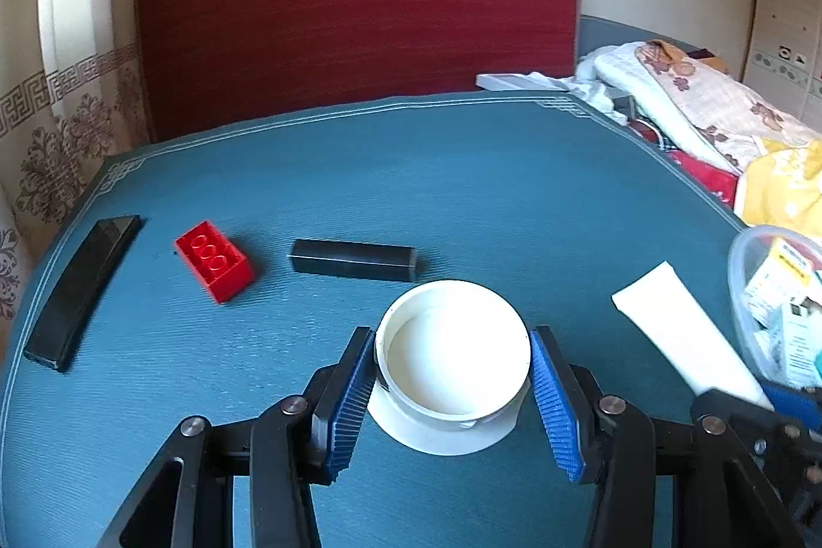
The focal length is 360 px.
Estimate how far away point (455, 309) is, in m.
0.126
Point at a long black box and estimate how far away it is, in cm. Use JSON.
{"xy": [354, 260], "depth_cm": 21.5}
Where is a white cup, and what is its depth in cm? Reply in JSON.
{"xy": [453, 359], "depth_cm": 11.6}
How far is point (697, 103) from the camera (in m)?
1.158
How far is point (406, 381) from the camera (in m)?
0.109
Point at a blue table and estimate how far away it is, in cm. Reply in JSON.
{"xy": [456, 181], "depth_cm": 32.0}
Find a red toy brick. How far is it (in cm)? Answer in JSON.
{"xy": [215, 260], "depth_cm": 19.9}
